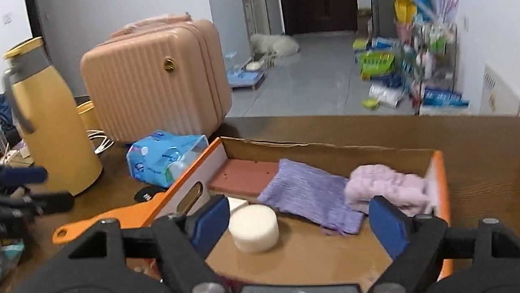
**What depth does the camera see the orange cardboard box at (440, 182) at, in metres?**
0.329m.

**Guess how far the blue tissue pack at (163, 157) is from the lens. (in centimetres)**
48.0cm.

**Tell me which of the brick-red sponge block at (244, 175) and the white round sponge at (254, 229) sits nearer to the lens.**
The white round sponge.

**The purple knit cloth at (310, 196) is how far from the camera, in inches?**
15.5in.

